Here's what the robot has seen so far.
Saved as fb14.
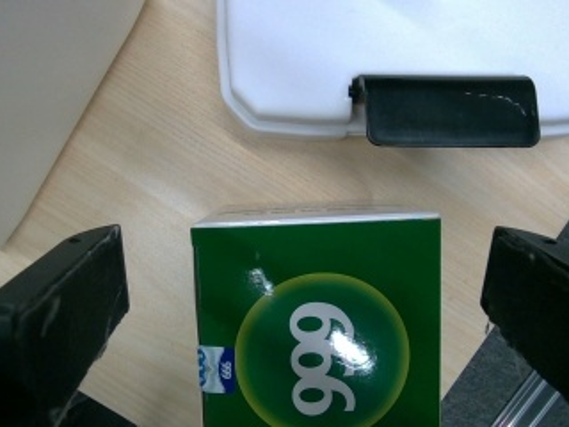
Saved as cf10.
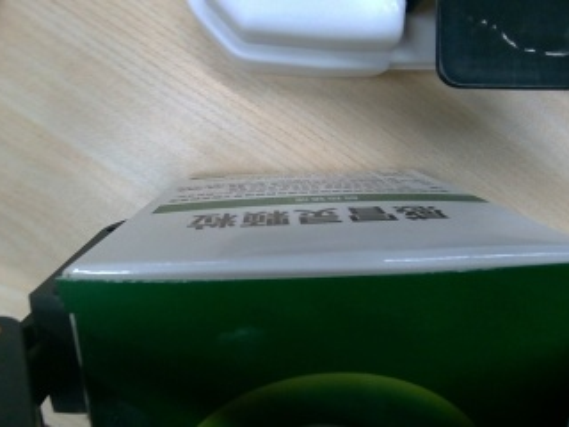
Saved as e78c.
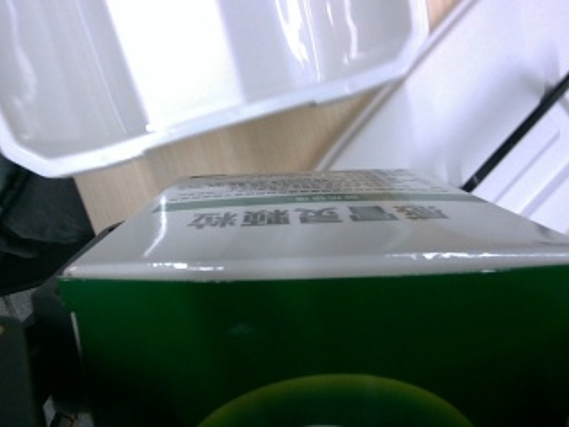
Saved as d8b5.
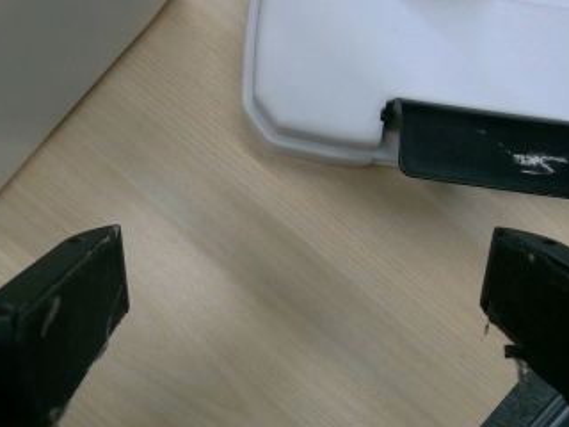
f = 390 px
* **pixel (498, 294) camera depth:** 0.089m.
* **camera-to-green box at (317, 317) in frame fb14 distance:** 0.120m.
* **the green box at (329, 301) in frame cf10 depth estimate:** 0.053m.
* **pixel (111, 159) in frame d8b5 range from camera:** 0.173m.
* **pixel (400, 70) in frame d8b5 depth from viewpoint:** 0.148m.
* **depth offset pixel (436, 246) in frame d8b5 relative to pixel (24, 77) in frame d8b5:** 0.050m.
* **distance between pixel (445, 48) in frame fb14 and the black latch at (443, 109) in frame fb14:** 0.031m.
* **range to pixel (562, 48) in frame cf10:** 0.082m.
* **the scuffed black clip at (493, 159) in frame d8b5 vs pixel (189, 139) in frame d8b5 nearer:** The scuffed black clip at (493, 159) in frame d8b5.
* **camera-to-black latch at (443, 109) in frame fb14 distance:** 0.150m.
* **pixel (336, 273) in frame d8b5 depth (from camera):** 0.178m.
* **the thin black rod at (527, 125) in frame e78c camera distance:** 0.291m.
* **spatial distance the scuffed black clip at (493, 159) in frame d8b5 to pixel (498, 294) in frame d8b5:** 0.062m.
